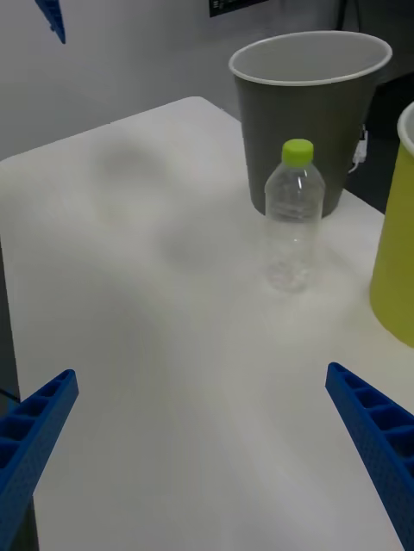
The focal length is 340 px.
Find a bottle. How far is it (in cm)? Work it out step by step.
Pixel: (295, 229)
Opposite edges: (266, 215), (321, 215)
Size in the image = 321 - 266 = 55 px
Actual size ≈ 6.3 cm
Distance from the camera = focal length · actual size / size in the image = 340 · 6.3 / 55 = 38.9 cm
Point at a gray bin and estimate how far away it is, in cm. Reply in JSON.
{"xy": [305, 111], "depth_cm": 41.3}
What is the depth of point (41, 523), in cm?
32.5
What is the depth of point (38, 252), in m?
0.60
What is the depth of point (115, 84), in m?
1.62
